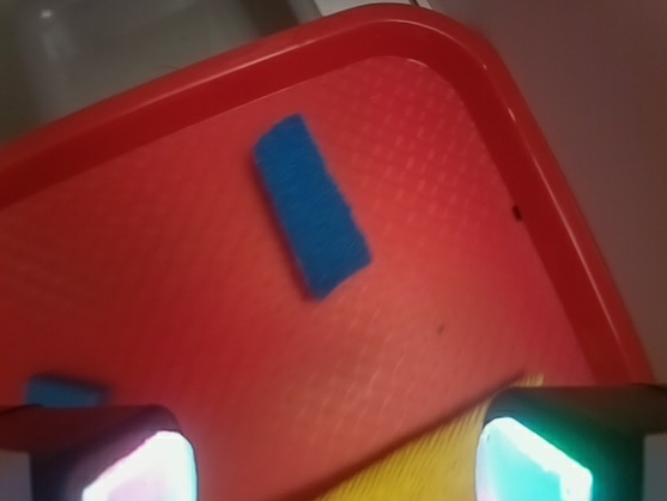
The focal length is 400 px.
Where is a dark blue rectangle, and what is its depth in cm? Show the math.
Pixel: (313, 206)
Opposite edges: (278, 220), (339, 191)
Apparent span = √((339 − 278)² + (220 − 191)²) = 68 px
Physical span ≈ 3.0 cm
Distance = focal length × physical span / apparent span = 400 × 3.0 / 68 = 17.6 cm
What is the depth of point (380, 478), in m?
0.163
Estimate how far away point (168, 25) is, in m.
0.205
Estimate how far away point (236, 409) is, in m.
0.167
